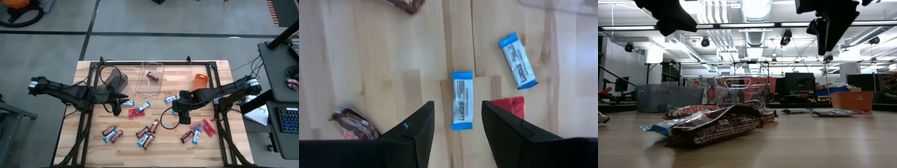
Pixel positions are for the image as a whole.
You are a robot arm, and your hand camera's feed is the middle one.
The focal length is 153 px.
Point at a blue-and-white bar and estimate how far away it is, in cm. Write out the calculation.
Pixel: (462, 107)
Edge pixels: (462, 130), (462, 72)
Size in the image = 130 − 72 = 58 px
Physical size ≈ 9.3 cm
Depth = focal length × physical size ÷ size in the image = 153 × 9.3 ÷ 58 = 24.5 cm
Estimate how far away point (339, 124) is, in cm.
22.1
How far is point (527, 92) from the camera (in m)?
0.26
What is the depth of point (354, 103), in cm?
23.8
